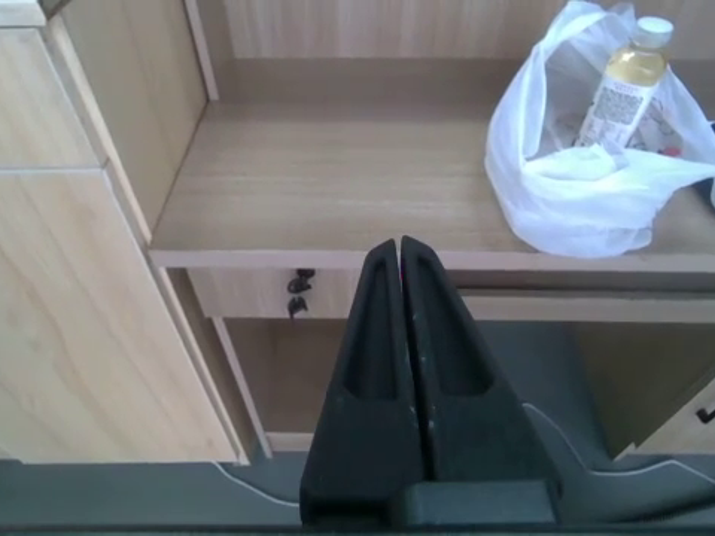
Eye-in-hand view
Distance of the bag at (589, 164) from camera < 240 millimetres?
no
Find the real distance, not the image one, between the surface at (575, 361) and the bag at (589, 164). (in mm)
777 millimetres
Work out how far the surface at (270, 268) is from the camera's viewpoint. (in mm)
522 millimetres
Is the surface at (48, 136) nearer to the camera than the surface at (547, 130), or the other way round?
the surface at (48, 136)
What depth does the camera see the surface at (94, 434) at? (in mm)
798 millimetres
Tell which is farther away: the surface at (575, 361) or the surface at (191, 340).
the surface at (575, 361)
